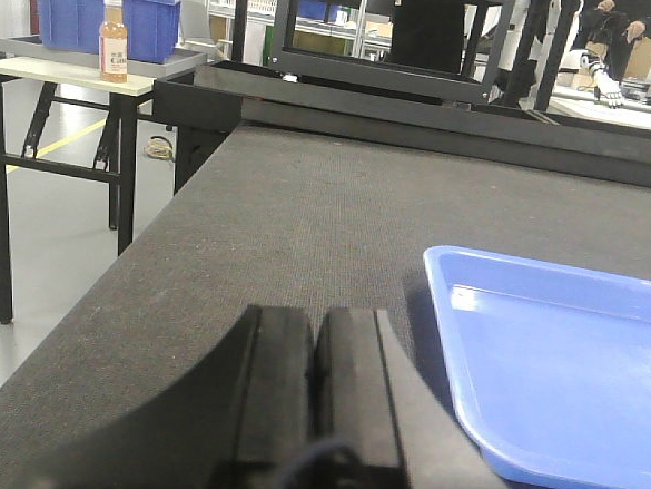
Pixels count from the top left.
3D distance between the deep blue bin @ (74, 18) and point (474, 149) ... 942 millimetres.
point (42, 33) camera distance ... 1286 millimetres.
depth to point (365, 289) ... 467 millimetres.
